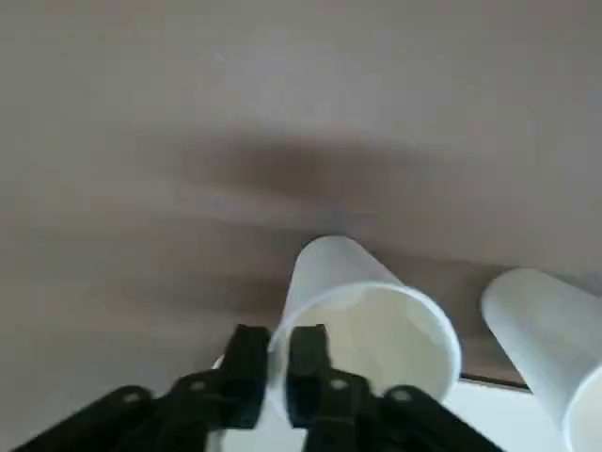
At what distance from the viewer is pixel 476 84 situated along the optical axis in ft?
0.706

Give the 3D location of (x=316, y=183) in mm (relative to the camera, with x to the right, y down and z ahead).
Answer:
(8, -30, 232)

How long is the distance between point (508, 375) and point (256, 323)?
19.1 centimetres

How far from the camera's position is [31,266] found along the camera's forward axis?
0.813 ft

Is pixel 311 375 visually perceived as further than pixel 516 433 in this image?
No

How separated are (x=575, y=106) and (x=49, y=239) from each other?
34.6cm

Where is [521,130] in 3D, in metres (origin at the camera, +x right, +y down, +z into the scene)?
(0.134, -0.061, 0.222)

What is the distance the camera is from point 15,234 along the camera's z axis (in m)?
0.242

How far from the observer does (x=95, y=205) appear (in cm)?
23.6

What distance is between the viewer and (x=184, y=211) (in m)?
0.237

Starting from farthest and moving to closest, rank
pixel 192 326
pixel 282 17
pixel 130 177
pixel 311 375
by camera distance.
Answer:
pixel 192 326 > pixel 130 177 > pixel 282 17 > pixel 311 375

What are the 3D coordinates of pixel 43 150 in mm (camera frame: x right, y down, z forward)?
(-164, -50, 227)

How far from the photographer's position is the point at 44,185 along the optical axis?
0.764ft

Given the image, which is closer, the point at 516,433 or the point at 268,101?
the point at 268,101

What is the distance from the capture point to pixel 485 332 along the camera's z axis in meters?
0.259

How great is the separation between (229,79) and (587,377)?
230 mm

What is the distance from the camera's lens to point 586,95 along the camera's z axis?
21.7 centimetres

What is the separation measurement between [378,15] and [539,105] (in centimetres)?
11.1

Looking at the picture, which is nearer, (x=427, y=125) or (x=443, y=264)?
(x=427, y=125)

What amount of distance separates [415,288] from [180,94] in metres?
0.197

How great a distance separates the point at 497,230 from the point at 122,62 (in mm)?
256

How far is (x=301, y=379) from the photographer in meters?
0.105

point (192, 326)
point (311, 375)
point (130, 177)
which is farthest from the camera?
point (192, 326)
